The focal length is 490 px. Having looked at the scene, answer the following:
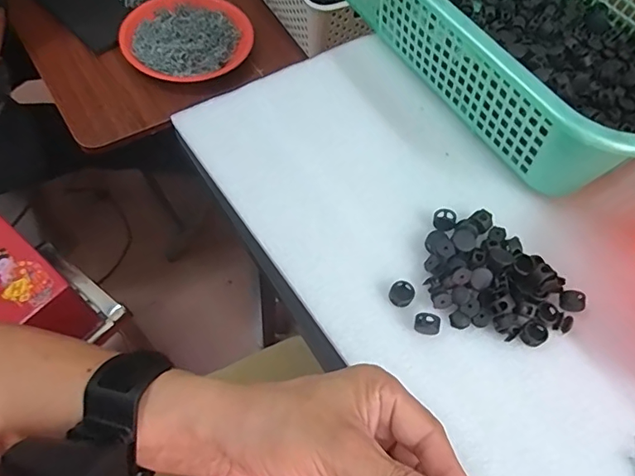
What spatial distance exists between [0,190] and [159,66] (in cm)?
37.7

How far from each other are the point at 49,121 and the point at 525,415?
86.8cm

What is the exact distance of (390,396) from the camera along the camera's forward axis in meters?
0.26

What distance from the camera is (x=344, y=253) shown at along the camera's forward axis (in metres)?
0.37

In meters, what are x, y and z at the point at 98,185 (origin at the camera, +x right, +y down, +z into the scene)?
(-0.451, -0.109, 1.014)

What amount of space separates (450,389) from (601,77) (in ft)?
1.09

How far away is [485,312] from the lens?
1.118ft

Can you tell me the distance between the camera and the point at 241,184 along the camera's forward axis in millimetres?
390

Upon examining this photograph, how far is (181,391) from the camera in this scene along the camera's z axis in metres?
0.26

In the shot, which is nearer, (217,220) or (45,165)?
(45,165)

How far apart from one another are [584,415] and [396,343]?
5.18 inches

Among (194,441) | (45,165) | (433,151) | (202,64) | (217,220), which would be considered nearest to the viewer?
(194,441)

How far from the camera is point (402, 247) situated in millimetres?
373

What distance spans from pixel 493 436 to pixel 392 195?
19.0 cm

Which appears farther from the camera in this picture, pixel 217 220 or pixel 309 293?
pixel 217 220

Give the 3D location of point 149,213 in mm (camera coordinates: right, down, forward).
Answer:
(-378, -56, 1107)

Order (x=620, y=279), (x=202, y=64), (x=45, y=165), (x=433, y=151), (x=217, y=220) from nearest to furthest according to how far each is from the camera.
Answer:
(x=620, y=279) → (x=433, y=151) → (x=202, y=64) → (x=45, y=165) → (x=217, y=220)

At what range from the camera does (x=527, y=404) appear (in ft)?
1.06

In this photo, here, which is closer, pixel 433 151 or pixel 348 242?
pixel 348 242

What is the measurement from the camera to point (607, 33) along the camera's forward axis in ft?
1.64

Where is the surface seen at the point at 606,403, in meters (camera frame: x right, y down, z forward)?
(0.194, 0.111, 0.325)

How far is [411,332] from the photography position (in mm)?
341

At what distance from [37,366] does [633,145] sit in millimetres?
380
